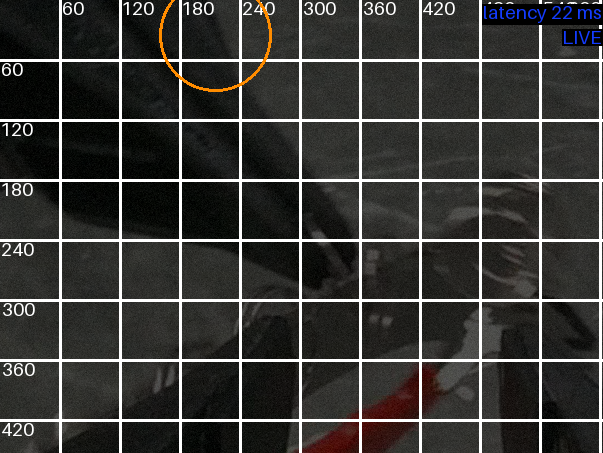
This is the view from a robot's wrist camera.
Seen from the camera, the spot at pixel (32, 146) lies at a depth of 202 mm.
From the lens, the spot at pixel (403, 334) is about 180 mm away.
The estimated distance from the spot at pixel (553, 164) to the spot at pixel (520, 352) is 378 mm.
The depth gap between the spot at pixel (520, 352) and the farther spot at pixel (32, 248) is 354 mm.
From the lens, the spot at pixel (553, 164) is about 478 mm away.
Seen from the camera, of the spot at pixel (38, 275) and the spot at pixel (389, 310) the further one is the spot at pixel (38, 275).
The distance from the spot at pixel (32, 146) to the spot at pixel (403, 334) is 92 mm.
